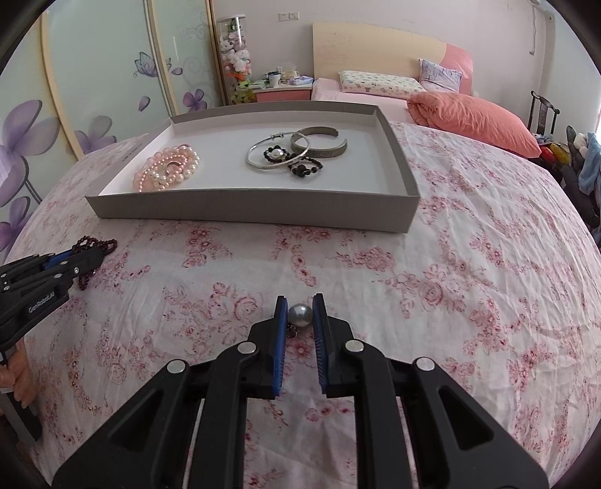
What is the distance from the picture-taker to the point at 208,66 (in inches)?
57.63

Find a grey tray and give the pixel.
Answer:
(244,213)

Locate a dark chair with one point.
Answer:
[542,113]

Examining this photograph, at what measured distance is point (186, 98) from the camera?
4.339 feet

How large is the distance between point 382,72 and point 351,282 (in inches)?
84.32

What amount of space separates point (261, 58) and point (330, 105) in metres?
2.022

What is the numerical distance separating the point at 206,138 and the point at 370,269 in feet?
0.930

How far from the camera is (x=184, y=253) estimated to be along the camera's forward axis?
159 millimetres

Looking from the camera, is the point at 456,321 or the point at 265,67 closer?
the point at 456,321

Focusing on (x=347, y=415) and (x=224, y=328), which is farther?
(x=224, y=328)

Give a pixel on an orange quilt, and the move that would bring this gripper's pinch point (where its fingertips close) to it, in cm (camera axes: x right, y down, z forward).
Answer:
(470, 116), offset (77.1, -61.8, 58.8)

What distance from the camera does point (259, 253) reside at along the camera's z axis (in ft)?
0.512

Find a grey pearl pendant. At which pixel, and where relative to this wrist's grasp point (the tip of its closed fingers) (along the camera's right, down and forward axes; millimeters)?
(301,315), offset (-1, 1, -11)

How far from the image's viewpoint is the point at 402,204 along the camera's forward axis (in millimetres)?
138

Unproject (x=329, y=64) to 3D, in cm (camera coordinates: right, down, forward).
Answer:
(25.1, -153.0, 153.0)

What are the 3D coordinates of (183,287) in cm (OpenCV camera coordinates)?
(-7.9, 2.9, 14.1)

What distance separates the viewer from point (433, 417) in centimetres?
4.1

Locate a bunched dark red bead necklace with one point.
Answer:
[109,245]

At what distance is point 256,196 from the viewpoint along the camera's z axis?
149 mm

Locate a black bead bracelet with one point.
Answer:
[303, 167]

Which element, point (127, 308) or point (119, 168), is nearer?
point (127, 308)

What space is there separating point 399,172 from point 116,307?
0.253 meters

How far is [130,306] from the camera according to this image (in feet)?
0.428
